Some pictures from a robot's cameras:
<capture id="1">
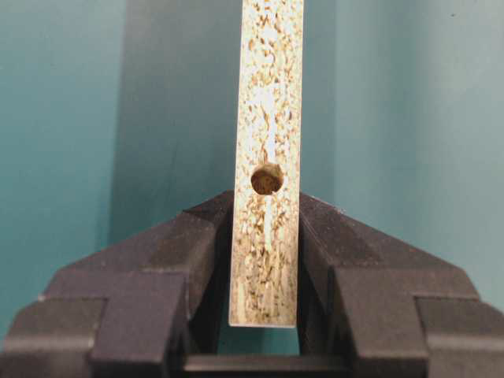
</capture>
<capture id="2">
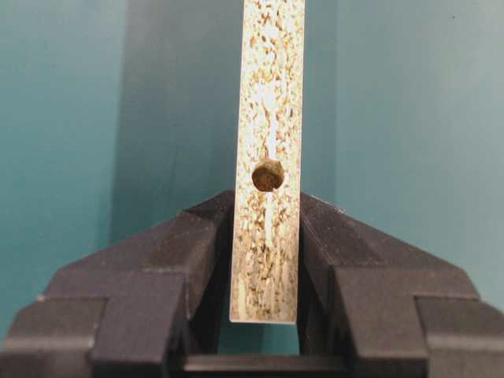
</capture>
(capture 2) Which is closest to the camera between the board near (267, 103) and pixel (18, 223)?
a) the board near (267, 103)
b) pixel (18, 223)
a
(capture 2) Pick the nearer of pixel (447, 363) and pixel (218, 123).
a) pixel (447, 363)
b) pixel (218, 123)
a
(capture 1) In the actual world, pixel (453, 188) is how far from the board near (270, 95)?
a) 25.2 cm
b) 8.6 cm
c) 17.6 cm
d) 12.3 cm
b
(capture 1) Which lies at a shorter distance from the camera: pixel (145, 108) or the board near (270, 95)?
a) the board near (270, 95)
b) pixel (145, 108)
a
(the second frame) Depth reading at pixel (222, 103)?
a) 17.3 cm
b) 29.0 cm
a
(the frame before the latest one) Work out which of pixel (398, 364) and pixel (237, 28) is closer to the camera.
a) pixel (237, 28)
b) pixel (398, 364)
b
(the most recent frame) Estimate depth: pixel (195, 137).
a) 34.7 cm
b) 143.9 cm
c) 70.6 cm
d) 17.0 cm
d
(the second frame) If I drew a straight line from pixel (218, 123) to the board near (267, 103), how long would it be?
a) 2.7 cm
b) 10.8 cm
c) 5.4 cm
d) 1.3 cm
c
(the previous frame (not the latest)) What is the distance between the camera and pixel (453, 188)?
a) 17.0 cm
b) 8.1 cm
a
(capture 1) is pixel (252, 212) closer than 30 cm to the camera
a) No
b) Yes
b
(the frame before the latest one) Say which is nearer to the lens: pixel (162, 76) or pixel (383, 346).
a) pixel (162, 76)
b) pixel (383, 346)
b
